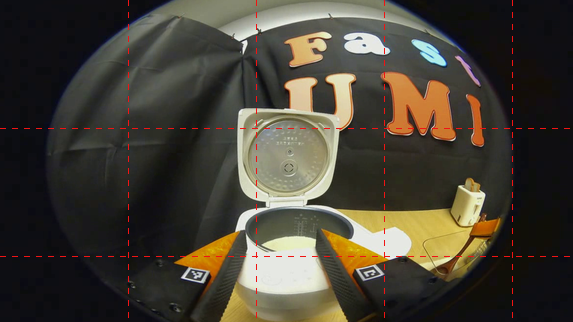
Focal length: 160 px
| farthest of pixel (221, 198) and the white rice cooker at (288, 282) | pixel (221, 198) |
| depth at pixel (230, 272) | 74mm |
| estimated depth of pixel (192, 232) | 558mm |
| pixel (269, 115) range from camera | 333mm |
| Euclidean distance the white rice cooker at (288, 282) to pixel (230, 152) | 769mm |
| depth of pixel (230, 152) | 777mm |
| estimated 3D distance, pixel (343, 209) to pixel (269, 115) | 612mm |
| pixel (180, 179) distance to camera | 543mm |
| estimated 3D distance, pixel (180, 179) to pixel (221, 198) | 241mm |
